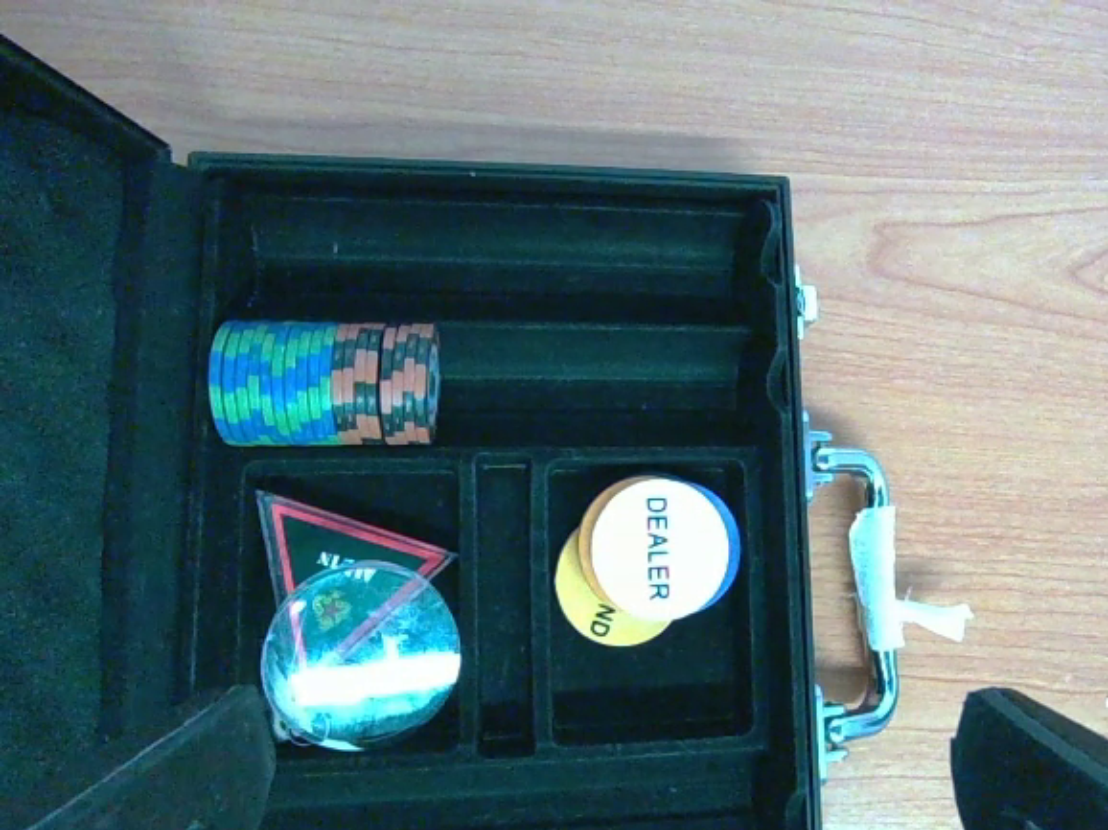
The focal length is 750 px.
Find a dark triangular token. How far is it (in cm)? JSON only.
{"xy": [346, 543], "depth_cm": 25.0}
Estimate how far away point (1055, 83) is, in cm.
32.3
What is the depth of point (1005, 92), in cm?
31.9
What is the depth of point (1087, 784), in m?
0.069
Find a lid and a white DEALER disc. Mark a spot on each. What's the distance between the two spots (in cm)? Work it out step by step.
Lid: at (77, 384), depth ≈ 21.3 cm
White DEALER disc: at (658, 543), depth ≈ 25.2 cm
Offset in the image plane ≈ 17.7 cm
Depth offset = 25.2 − 21.3 = 3.9 cm
Distance = √(offset in the image plane² + depth offset²) = √(17.7² + 3.9²) = 18.1 cm
